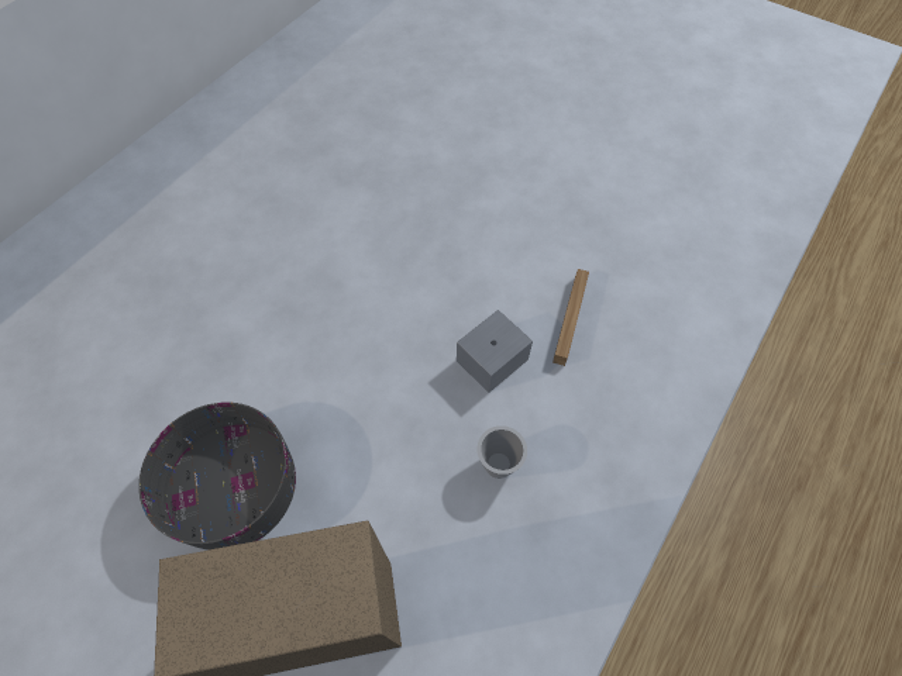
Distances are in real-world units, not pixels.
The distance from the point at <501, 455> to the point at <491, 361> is 96 mm.
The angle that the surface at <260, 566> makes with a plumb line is 90°.
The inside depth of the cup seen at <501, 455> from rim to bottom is 44 mm.
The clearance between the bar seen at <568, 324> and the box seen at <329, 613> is 269 mm.
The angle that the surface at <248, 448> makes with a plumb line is 90°.
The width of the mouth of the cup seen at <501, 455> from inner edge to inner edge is 40 mm.
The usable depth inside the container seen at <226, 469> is 51 mm.
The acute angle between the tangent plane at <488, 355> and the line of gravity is 90°.
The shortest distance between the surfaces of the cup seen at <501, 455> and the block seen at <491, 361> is 56 mm.
